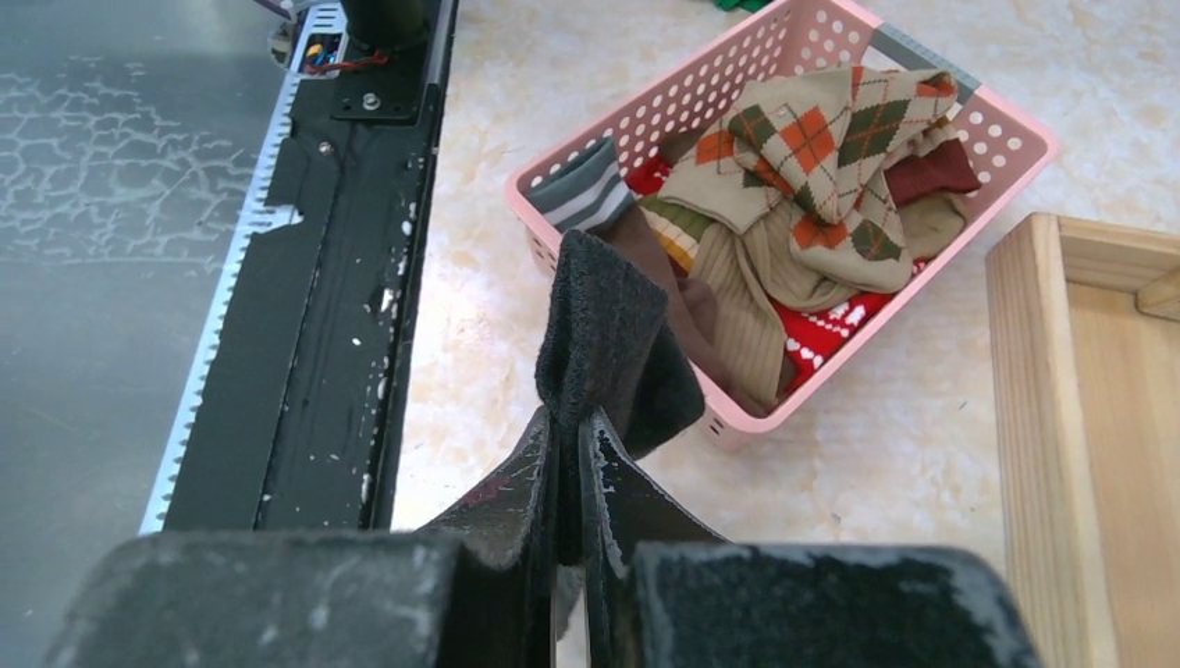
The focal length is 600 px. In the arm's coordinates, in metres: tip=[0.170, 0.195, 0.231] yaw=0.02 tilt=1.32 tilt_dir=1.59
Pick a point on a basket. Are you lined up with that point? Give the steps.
Basket: at (800, 35)
Where the gripper would land if it went straight down: (574, 421)
Error right in the image ≈ 0.169 m
Error up in the image ≈ 0.360 m
Image right, in the arm's axes = (cos(yaw), sin(yaw)) = (cos(0.02), sin(0.02)) = (1.000, 0.020)
Image up, in the arm's axes = (-sin(yaw), cos(yaw)) = (-0.020, 1.000)
Move = error right × image right + error up × image up = 0.169 × (1.000, 0.020) + 0.360 × (-0.020, 1.000) = (0.162, 0.363) m
Target = tip + move = (0.170, 0.195) + (0.162, 0.363) = (0.332, 0.558) m
Length of the move = √(0.162² + 0.363²) = 0.398 m
Lined up (within 0.02 m)? 0.398 ≥ 0.02, so no
